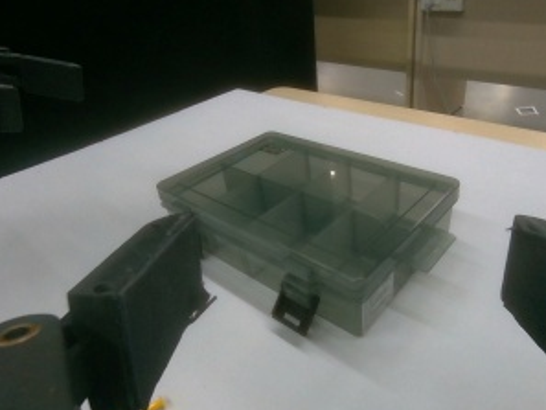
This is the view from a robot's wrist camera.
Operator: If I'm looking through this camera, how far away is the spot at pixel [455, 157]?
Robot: 15.6 inches.
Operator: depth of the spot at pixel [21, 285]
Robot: 12.9 inches.
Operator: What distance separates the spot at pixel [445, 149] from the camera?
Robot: 16.3 inches.
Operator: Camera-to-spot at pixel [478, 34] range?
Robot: 57.2 inches.
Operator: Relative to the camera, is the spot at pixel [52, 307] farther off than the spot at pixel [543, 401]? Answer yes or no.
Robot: Yes.
